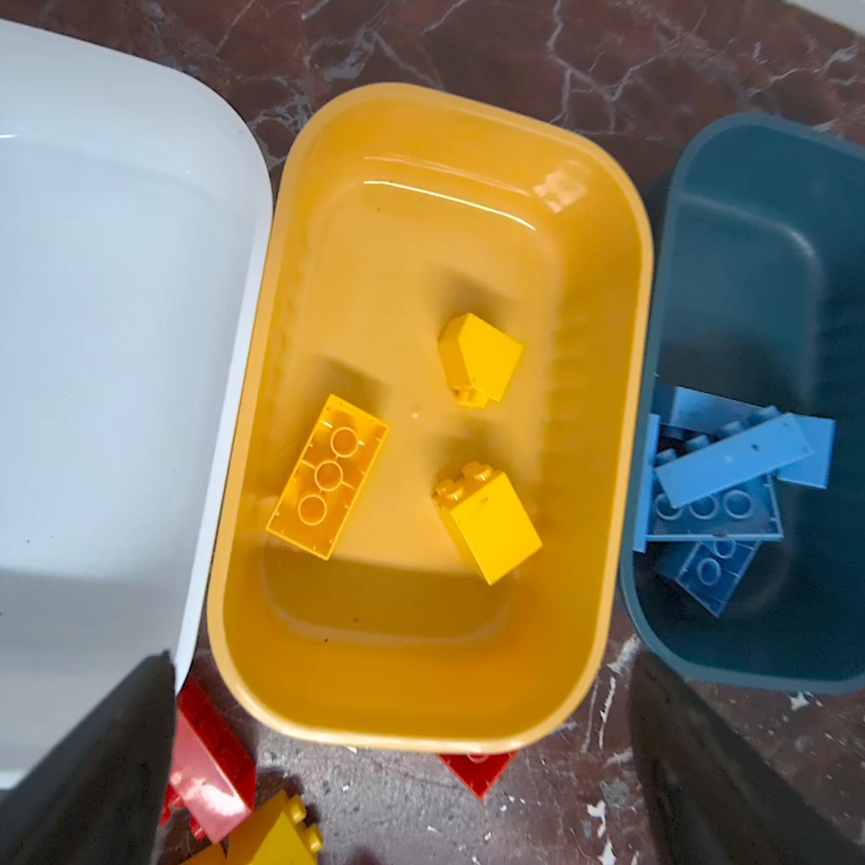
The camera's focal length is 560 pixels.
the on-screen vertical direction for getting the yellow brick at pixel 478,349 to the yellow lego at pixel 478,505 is down
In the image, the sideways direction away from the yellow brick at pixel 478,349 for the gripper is left.
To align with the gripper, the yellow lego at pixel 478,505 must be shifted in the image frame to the left.
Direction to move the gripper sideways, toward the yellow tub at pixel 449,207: right.
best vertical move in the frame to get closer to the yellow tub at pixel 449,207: up
